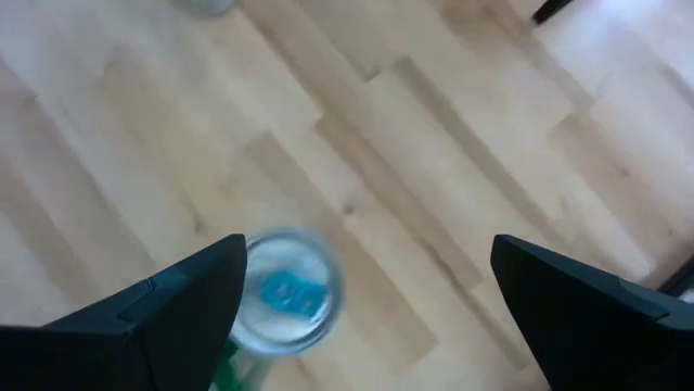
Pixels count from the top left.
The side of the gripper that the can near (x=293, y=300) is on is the left.
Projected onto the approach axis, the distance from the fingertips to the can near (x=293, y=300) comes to 5 inches.
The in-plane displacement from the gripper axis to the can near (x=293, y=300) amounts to 2 inches to the left and 5 inches down.
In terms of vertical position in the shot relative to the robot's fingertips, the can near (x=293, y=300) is further down.
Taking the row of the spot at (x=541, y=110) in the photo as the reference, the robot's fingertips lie below it.
